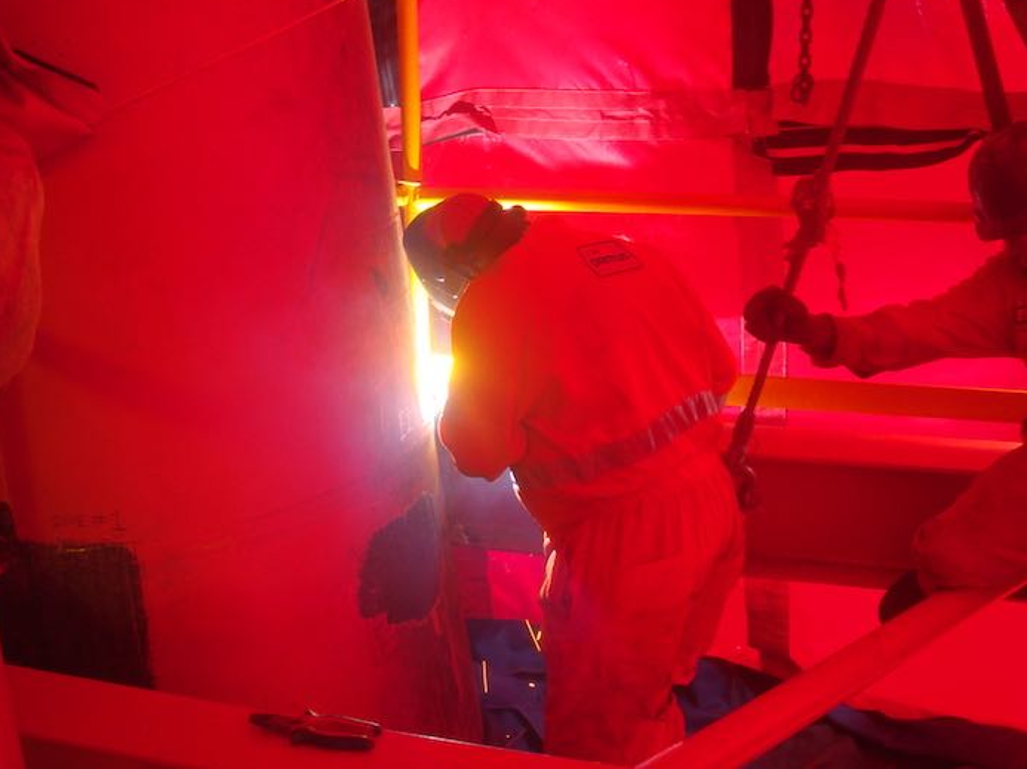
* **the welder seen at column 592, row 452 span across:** 0.59m
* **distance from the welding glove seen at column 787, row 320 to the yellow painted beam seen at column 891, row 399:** 0.59m
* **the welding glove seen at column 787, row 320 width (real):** 0.11m
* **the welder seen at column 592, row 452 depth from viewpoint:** 3.14m
